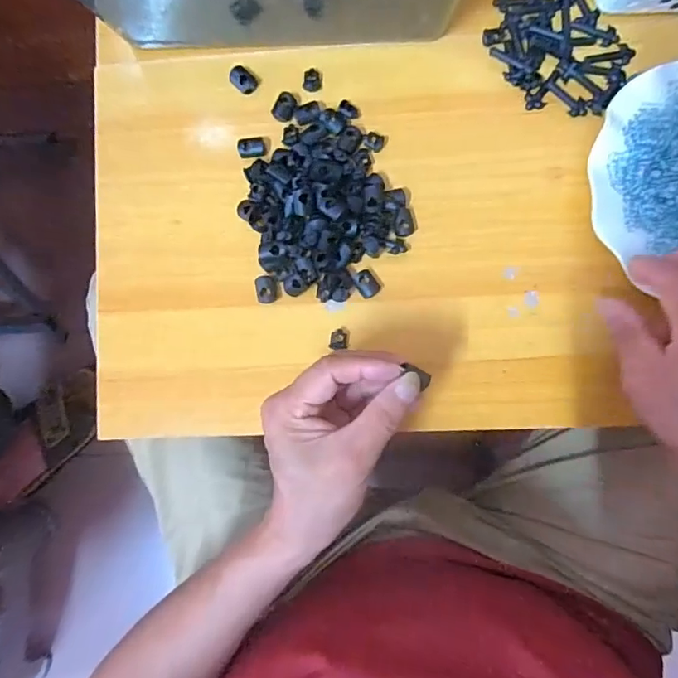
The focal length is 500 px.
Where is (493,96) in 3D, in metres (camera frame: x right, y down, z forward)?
(0.117, -0.183, 0.380)

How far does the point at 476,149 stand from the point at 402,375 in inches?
7.81

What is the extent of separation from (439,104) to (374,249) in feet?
0.411

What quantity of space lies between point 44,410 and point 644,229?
894 mm

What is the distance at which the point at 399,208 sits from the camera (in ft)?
1.227

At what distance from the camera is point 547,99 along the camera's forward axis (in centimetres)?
37.7

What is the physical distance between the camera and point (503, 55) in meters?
0.377

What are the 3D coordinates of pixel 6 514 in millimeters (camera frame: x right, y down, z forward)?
(-538, 283, 812)

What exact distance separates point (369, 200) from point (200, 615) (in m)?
0.303

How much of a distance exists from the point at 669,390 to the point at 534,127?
21.3 cm

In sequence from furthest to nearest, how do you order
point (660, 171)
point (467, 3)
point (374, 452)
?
point (467, 3) > point (660, 171) > point (374, 452)

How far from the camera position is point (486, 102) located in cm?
38.0

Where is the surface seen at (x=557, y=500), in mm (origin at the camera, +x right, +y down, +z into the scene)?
(198, 146, 456)

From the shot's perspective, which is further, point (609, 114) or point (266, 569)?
point (609, 114)

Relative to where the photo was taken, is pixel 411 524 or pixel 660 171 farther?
pixel 411 524

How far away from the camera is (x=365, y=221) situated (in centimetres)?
36.8

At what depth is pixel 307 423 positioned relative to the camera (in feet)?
0.959

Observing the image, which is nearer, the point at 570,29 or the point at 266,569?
the point at 266,569

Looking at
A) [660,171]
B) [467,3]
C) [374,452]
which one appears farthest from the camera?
[467,3]

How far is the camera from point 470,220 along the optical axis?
380 mm

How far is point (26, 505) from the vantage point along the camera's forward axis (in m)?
0.849

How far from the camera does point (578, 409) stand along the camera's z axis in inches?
13.74

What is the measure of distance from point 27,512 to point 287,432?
2.575 ft
